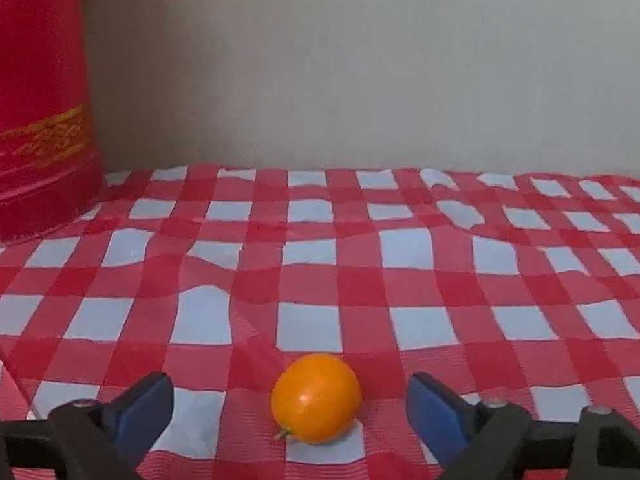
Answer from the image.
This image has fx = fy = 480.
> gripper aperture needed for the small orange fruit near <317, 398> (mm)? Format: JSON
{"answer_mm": 32}
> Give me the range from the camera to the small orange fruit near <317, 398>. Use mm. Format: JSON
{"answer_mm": 159}
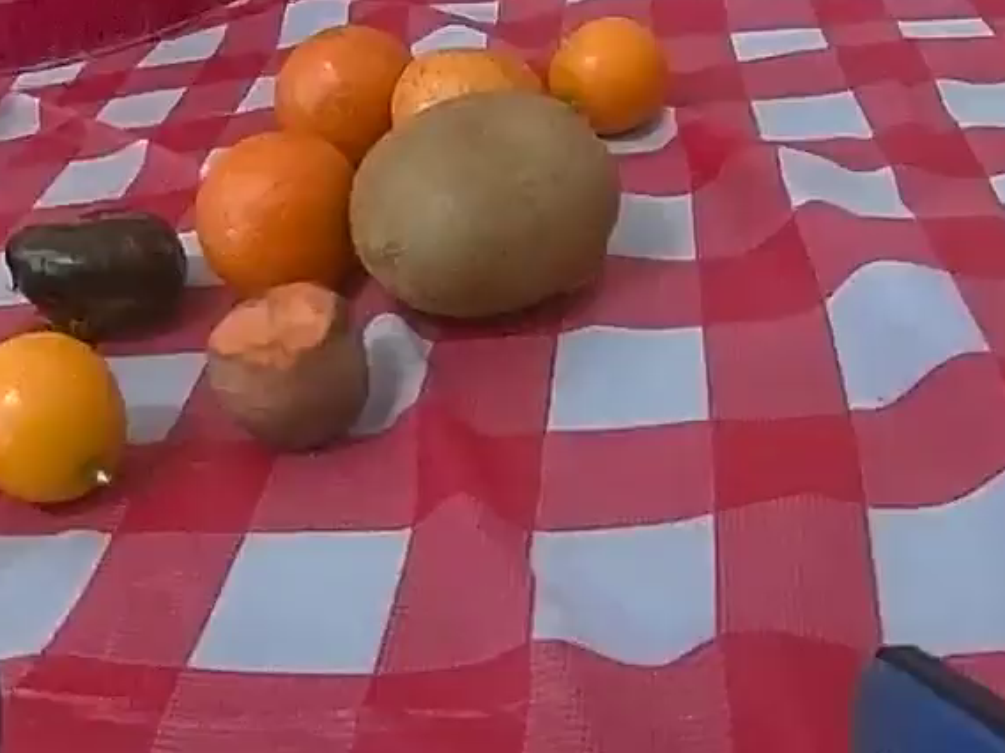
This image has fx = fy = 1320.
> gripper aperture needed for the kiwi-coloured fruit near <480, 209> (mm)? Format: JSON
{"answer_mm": 56}
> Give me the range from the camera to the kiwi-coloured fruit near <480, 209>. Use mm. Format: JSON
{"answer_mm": 263}
